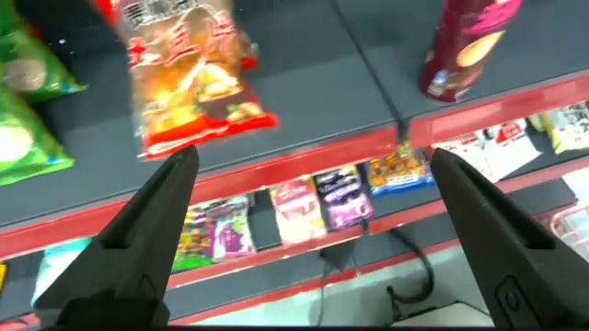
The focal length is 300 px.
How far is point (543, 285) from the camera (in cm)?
6.9
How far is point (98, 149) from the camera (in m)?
0.42
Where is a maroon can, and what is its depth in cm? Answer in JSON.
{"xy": [475, 18], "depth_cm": 29.4}
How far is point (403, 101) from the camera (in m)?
0.41
